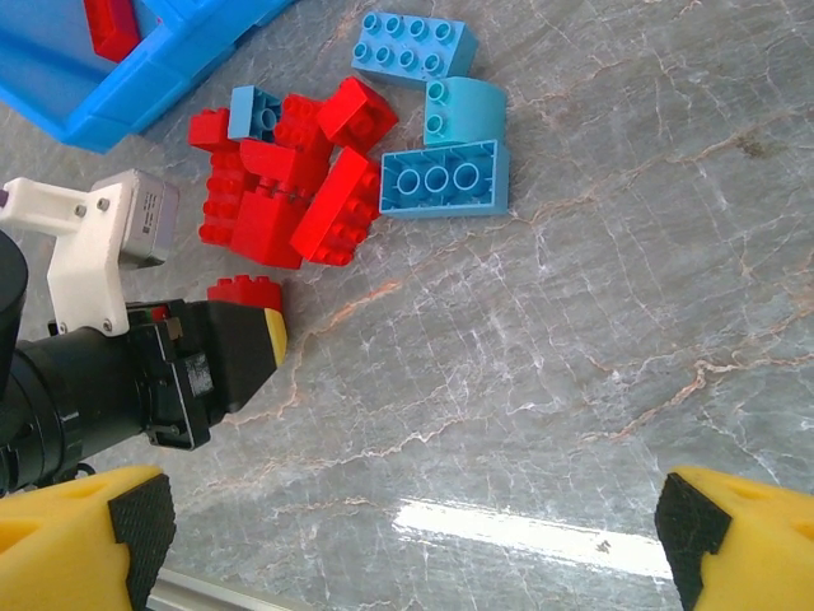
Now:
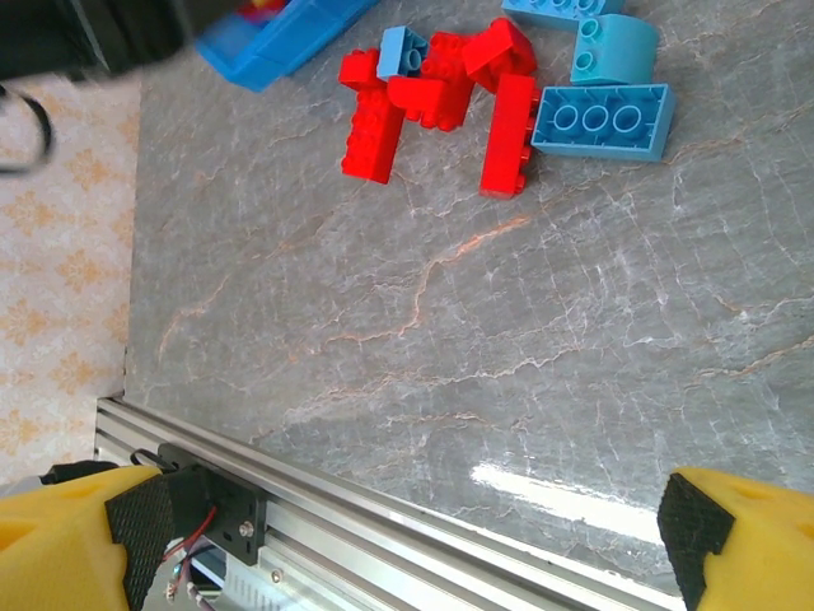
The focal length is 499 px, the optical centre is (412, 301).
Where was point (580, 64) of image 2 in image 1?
[431, 127]
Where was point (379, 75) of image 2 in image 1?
[231, 137]
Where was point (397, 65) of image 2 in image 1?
[248, 127]
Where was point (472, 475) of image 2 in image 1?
[368, 566]
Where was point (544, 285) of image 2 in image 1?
[423, 354]
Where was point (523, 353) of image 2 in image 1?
[408, 427]
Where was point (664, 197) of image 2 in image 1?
[529, 257]
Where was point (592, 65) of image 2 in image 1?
[442, 128]
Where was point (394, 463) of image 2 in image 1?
[285, 561]
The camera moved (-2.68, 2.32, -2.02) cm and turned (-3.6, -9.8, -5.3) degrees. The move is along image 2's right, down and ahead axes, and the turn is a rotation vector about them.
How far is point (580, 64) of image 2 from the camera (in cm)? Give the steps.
Match in image 1: (431, 127)
Lens distortion: small
Without the rotation = (431, 127) rotated by (3.6, 9.8, 5.3) degrees = (538, 93)
Parallax in x = 538 − 580 = -42 px
Pixels from centre = 538 − 412 = 126 px
Depth = (focal length × move right − pixels from centre × move ahead) / parallax = (499 × (-2.68) − 126 × (-2.02)) / (-42) = (-1337.32 − (-254.52)) / (-42) = -1082.8 / (-42) = 25.8 cm
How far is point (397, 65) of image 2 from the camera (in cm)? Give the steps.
Match in image 1: (248, 127)
Lens distortion: small
Without the rotation = (248, 127) rotated by (3.6, 9.8, 5.3) degrees = (353, 88)
Parallax in x = 353 − 397 = -44 px
Pixels from centre = 353 − 412 = -59 px
Depth = (focal length × move right − pixels from centre × move ahead) / parallax = (499 × (-2.68) − (-59) × (-2.02)) / (-44) = (-1337.32 − 119.18) / (-44) = -1456.5 / (-44) = 33.1 cm
